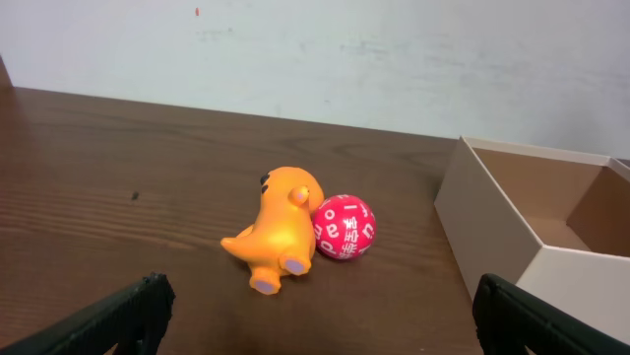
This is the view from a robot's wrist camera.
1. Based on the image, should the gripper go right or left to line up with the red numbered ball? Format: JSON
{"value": "right"}
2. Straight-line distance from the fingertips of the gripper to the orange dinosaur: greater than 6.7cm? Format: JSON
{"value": true}
